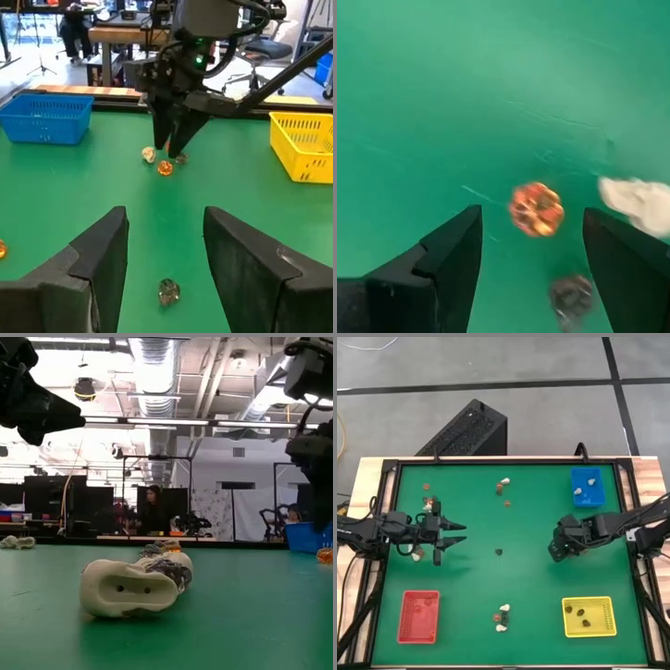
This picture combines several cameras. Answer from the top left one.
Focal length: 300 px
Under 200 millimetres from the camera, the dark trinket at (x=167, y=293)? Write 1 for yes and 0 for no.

0

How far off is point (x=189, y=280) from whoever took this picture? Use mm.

294 millimetres

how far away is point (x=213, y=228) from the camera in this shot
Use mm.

95 millimetres

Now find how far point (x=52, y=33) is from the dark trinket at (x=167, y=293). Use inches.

178.9 inches

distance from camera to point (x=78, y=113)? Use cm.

58.5 centimetres

